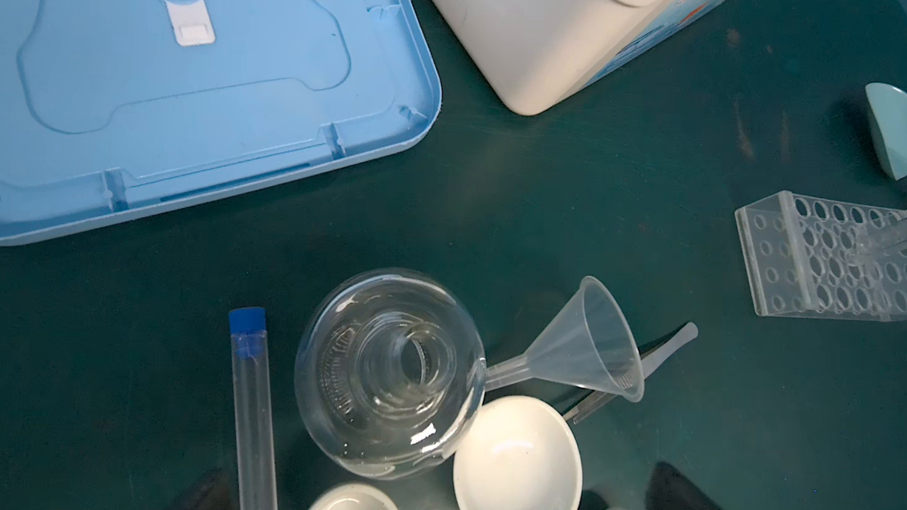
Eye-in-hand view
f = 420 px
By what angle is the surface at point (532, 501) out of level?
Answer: ~17 degrees.
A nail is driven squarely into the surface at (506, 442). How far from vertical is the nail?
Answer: ~8 degrees.
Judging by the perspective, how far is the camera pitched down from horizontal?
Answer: ~67 degrees.
